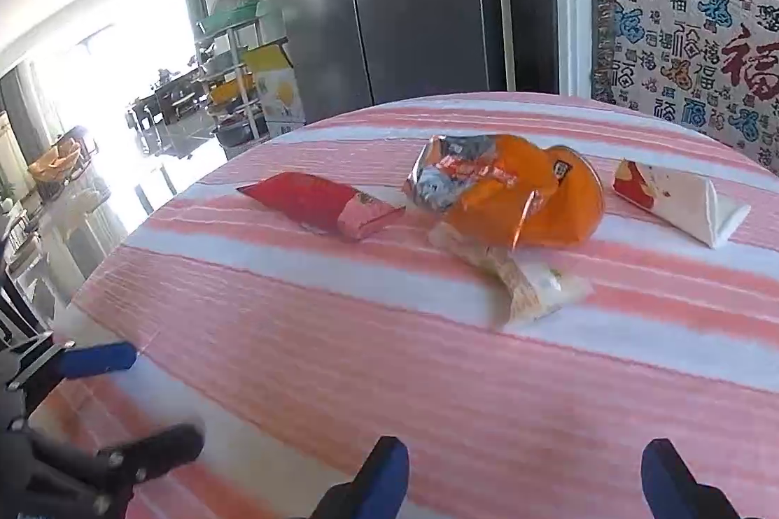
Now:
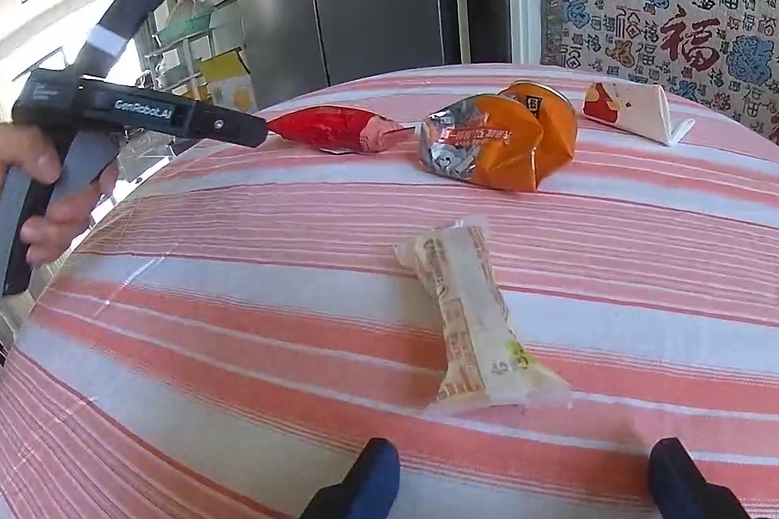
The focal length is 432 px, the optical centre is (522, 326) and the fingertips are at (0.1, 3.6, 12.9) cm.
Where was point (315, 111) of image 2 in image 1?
[292, 180]
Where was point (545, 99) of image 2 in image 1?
[574, 167]
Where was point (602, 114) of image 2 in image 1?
[635, 196]
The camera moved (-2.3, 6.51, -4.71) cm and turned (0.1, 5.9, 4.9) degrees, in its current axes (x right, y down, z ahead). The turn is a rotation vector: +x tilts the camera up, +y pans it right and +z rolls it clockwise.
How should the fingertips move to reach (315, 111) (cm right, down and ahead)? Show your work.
Match in image 1: (292, 180)
Lens distortion: large, but it mostly cancels out here
With the camera's turn undone = (292, 180) rotated by (-0.1, -5.9, -4.9) degrees = (219, 195)
Disparity in x = 219 - 315 = -96 px
Pixels from centre = 219 - 522 = -303 px
Depth = (focal length * move right - pixels from centre * move ahead) / disparity = (432 * (-2.3) - (-303) * (-4.71)) / (-96) = (-993.6 - 1427.13) / (-96) = -2420.73 / (-96) = 25.2 cm
Right of the camera: about -14.7 cm
Down from the camera: about -15.2 cm
From the fingertips = (right, down, depth) - fingertips = (-14.7, -15.2, 25.2) - (0.1, 3.6, 12.9) = (-14.8, -18.8, 12.3) cm
Is that point where the fingertips would close? no
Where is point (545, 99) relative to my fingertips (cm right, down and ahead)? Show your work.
Match in image 1: (574, 167)
Lens distortion: too large to triangulate
Depth by eye: about 20.7 cm
Right of the camera: about 1.2 cm
Down from the camera: about -12.1 cm
From the fingertips = (right, down, depth) - fingertips = (1.2, -12.1, 20.7) - (0.1, 3.6, 12.9) = (1.1, -15.7, 7.8) cm
Is that point where the fingertips would close? no
